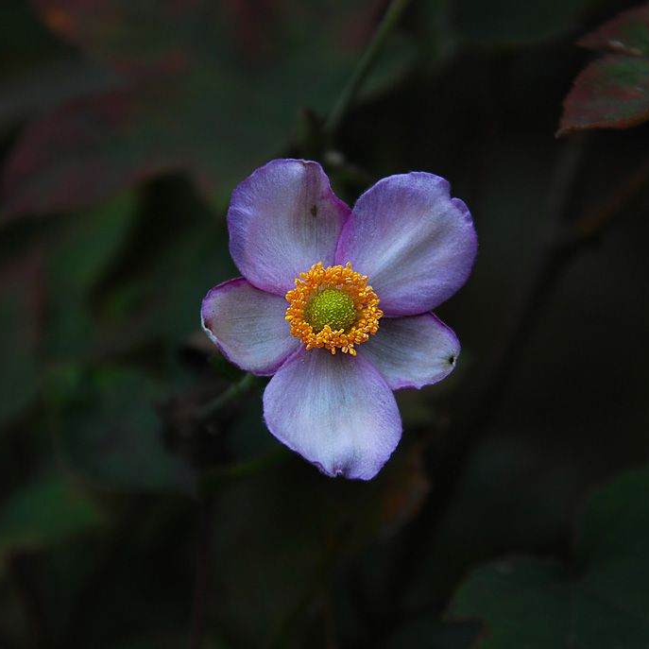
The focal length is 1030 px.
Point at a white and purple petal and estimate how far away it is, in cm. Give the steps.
Pixel: (410, 243)
Edges: (399, 175), (422, 313)
Size in the image = √((422 − 399)² + (313 − 175)²) = 140 px
Physical size ≈ 2.8 cm
Depth = focal length × physical size ÷ size in the image = 1030 × 2.8 ÷ 140 = 20.6 cm
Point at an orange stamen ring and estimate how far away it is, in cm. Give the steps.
Pixel: (333, 309)
Edges: (285, 295), (378, 321)
Size in the image = √((378 − 285)² + (321 − 295)²) = 97 px
Physical size ≈ 1.9 cm
Depth = focal length × physical size ÷ size in the image = 1030 × 1.9 ÷ 97 = 20.2 cm
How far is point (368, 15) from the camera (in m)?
0.282
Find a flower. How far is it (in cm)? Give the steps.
Pixel: (338, 305)
Edges: (320, 168), (326, 473)
Size in the image = √((326 − 320)² + (473 − 168)²) = 305 px
Physical size ≈ 6.1 cm
Depth = focal length × physical size ÷ size in the image = 1030 × 6.1 ÷ 305 = 20.6 cm
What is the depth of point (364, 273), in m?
0.212
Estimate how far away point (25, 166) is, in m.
0.257
